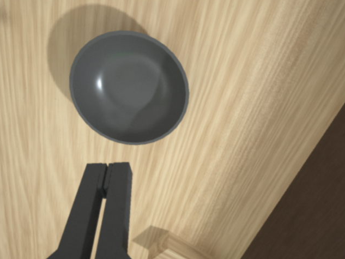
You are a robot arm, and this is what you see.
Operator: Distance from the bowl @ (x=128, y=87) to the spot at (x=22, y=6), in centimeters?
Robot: 11.2cm
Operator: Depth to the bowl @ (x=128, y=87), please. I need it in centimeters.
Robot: 22.4cm
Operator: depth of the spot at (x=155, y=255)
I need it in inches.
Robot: 12.6in
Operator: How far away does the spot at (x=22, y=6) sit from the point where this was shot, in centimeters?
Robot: 19.5cm
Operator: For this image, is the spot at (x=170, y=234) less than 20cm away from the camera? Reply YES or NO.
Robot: NO
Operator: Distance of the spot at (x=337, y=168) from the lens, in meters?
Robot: 0.582m
